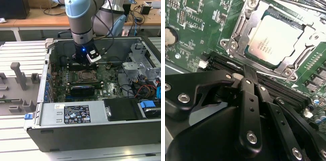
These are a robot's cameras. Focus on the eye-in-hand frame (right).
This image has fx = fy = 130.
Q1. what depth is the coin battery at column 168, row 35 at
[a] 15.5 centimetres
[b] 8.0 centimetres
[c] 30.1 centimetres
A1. a

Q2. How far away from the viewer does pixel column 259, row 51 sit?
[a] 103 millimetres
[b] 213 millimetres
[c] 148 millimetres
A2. c

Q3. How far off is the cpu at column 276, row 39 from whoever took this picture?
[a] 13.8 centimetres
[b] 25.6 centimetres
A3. a

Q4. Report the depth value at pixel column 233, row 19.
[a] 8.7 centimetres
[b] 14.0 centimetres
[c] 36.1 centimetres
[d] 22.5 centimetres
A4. b

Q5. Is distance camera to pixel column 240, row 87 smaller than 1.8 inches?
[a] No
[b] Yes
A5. a

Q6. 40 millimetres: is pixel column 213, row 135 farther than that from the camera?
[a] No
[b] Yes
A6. b

